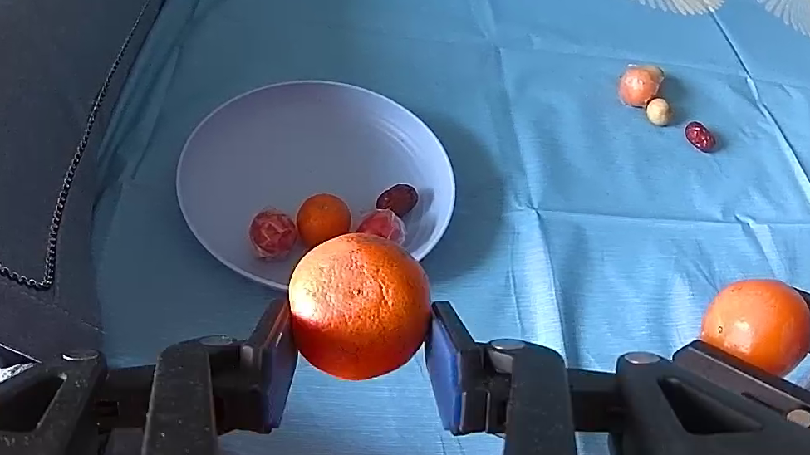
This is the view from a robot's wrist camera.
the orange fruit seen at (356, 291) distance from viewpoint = 13.9 cm
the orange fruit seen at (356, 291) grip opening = 3.2 cm
